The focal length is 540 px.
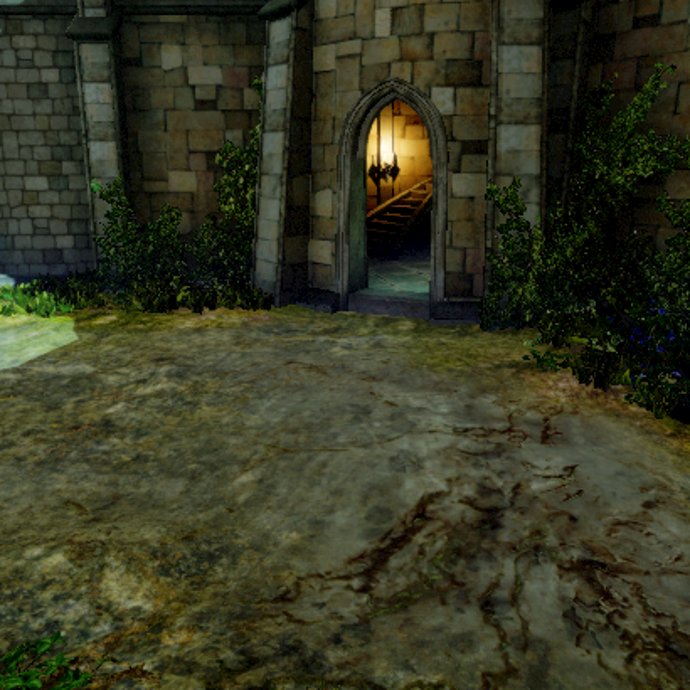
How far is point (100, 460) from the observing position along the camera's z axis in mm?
4948

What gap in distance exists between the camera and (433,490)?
14.3 ft

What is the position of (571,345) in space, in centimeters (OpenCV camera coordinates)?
(325, -1, 751)

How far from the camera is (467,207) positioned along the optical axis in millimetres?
8891

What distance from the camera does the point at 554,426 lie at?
5.28 m

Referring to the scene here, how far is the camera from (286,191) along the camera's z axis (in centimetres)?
968

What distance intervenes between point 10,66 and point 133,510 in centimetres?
1137

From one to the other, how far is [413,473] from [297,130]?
7.26 m

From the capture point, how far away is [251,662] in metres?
2.75

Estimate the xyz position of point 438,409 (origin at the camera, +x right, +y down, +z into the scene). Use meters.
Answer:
(1.01, 0.66, 5.73)

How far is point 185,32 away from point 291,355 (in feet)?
26.2

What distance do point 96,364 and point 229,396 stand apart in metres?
2.28

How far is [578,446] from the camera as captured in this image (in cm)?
490

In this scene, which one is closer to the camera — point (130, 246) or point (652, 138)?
point (652, 138)

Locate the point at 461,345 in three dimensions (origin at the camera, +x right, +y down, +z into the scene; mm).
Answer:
(1740, -14, 7834)

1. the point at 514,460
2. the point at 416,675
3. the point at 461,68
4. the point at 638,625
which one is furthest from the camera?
the point at 461,68

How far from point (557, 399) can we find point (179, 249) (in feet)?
28.4

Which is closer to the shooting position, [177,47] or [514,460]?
[514,460]

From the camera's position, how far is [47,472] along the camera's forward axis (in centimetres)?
472

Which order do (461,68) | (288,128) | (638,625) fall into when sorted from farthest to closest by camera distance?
(288,128) > (461,68) > (638,625)

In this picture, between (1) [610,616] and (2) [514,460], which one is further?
(2) [514,460]

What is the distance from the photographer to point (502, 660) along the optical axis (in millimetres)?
2804

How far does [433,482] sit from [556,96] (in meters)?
7.00
